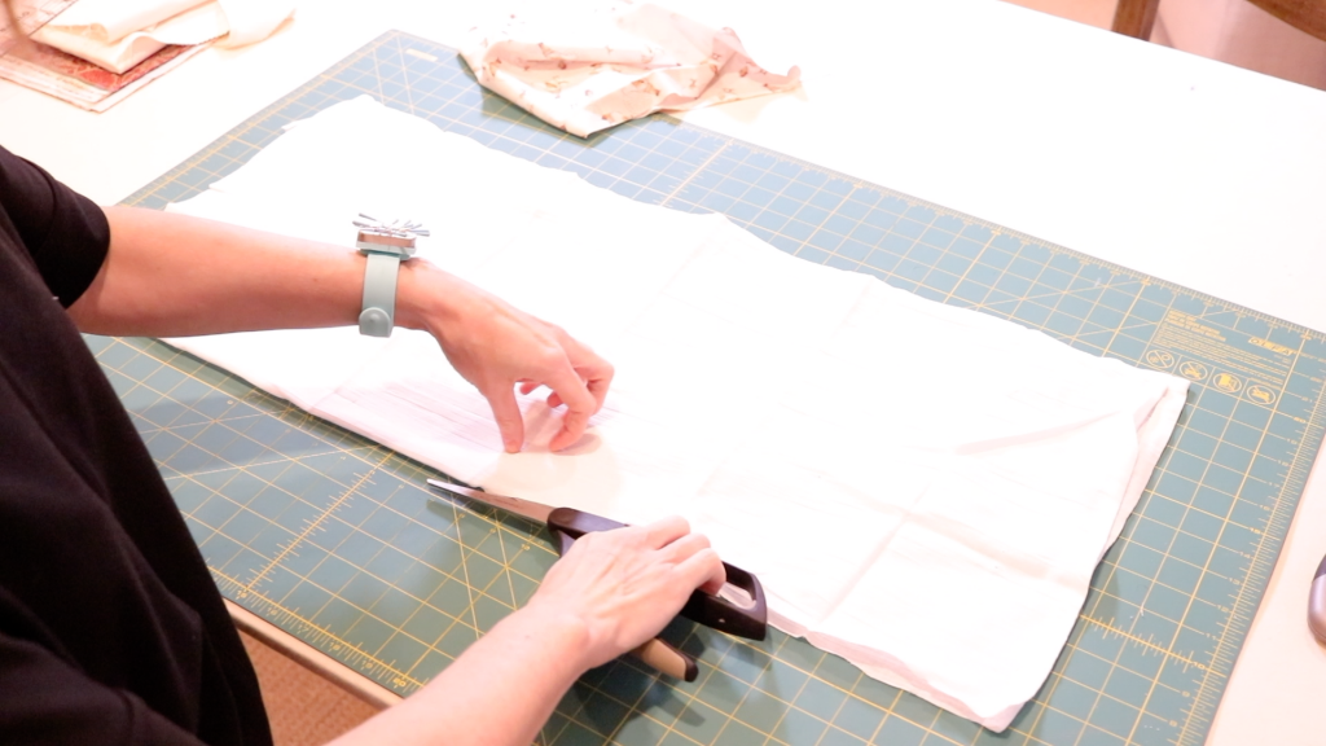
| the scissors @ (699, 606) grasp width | 8.0 centimeters |
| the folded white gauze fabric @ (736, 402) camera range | 116.0 centimeters |
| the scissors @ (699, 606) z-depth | 102.0 centimeters |
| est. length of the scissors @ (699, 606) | 23.1 centimeters |
